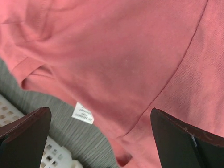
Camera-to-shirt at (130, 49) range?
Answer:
6.2 in
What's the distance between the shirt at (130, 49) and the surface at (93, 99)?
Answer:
2.6 in
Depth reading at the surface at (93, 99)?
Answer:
7.4 in
